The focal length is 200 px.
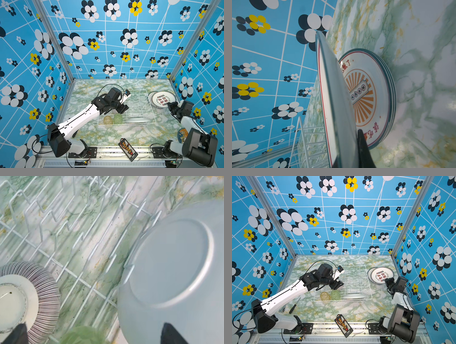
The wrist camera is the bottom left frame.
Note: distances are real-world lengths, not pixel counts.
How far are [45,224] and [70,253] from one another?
6.8 cm

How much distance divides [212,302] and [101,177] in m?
0.270

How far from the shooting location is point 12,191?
33.6 centimetres

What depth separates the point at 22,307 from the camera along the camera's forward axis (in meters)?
0.236

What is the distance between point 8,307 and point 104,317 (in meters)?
0.147

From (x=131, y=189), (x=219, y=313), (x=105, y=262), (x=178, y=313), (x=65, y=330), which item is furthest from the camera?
(x=131, y=189)

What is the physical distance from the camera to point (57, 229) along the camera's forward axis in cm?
34.0

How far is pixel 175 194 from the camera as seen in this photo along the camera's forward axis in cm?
38.4

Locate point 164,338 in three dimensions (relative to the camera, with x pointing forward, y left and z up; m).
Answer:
(0.102, -0.023, -0.031)

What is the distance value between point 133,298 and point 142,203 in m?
0.181

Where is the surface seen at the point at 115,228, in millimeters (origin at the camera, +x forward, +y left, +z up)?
(356, -6, 53)

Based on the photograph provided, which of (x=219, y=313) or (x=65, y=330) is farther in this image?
(x=65, y=330)

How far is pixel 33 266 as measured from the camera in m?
0.275

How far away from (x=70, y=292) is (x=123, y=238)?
0.122 metres

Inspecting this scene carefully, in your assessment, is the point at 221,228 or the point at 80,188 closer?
the point at 221,228

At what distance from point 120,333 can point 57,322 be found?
95 mm

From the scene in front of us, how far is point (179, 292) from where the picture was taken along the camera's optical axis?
0.704 ft

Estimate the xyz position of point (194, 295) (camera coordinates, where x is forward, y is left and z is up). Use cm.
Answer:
(20.5, -7.5, -2.8)

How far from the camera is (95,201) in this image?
14.07 inches

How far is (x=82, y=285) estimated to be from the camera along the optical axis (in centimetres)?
33.4

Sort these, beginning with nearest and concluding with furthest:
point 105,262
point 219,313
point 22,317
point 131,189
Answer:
1. point 219,313
2. point 22,317
3. point 105,262
4. point 131,189

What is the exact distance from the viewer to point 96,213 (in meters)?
0.354

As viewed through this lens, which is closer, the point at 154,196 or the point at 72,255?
the point at 72,255
